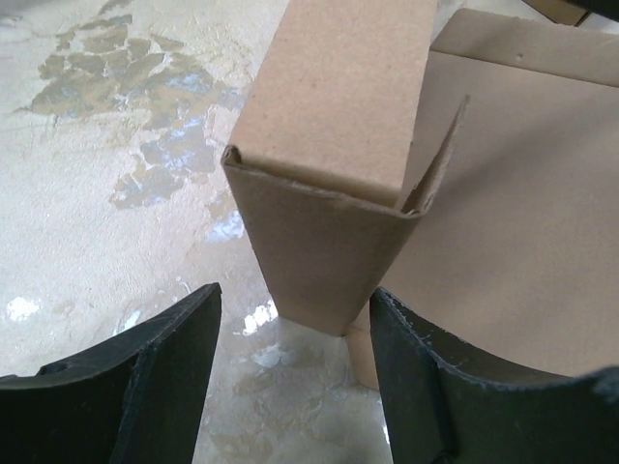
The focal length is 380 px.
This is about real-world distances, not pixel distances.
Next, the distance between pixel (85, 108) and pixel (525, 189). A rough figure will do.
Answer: About 26 cm.
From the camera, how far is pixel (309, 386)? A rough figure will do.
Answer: It's 17 cm away.
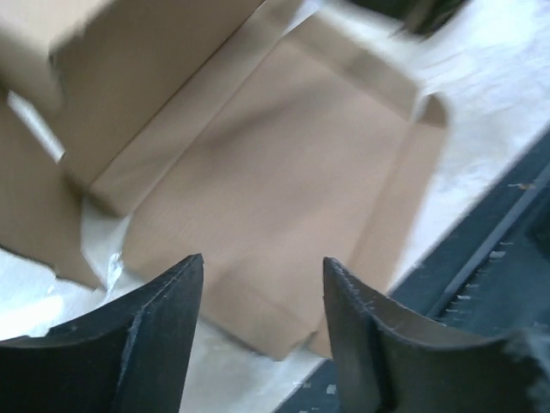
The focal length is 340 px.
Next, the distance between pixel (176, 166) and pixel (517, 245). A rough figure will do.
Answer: About 30 cm.
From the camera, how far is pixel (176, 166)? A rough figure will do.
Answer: It's 22 cm away.
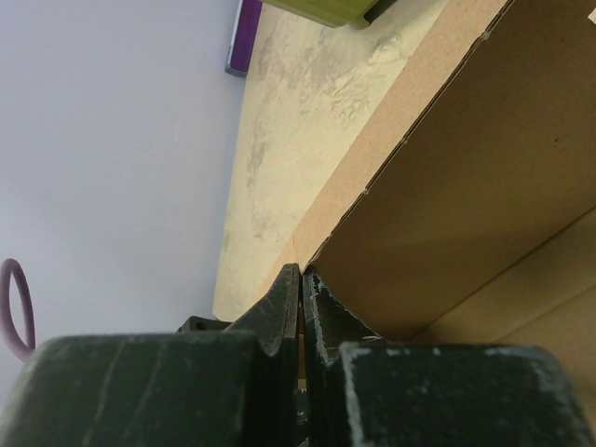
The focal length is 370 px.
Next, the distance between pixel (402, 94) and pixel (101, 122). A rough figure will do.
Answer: About 73 cm.
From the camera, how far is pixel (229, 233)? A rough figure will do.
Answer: It's 71 cm away.
